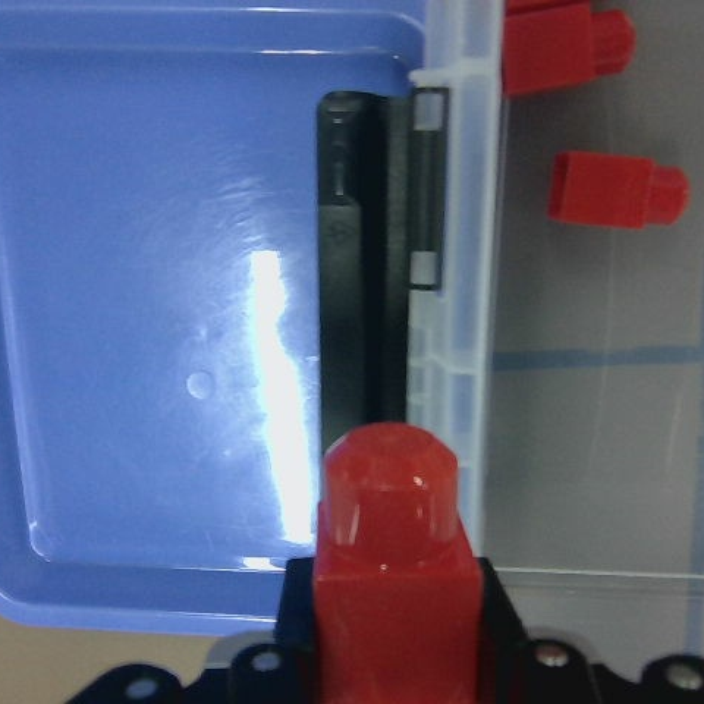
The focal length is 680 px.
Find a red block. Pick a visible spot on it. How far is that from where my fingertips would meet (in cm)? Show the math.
Where the fingertips would meet: at (388, 598), depth ≈ 16.0 cm
Red block: at (390, 541), depth ≈ 12.7 cm
Forward = object depth - fingertip depth = 12.7 - 16.0 = -3.3 cm
Right of the fingertips ≈ -0.2 cm
Down from the fingertips ≈ -2.3 cm
Total distance = √(forward² + right² + down²) = √((-3.3)² + (-0.2)² + (-2.3)²) = 4.0 cm
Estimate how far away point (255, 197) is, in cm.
34.7
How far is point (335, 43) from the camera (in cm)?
32.2
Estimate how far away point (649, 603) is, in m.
0.394
